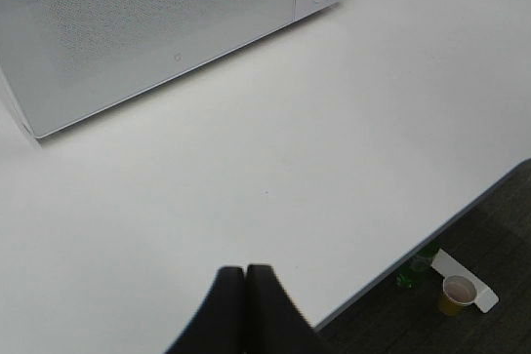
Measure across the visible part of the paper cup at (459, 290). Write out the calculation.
Real size ≈ 9.4 cm
Opposite edges: (454, 315), (462, 277)
Size in the image = √((462 − 454)² + (315 − 277)²) = 39 px
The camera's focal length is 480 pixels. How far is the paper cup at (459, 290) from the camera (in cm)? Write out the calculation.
Depth = focal length × real size / size in the image = 480 × 9.4 / 39 = 115.7 cm
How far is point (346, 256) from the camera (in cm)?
41.3
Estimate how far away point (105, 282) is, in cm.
40.4
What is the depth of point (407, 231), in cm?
42.9
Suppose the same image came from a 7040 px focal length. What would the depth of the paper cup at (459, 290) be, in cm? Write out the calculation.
Depth = focal length × real size / size in the image = 7040 × 9.4 / 39 = 1696.8 cm
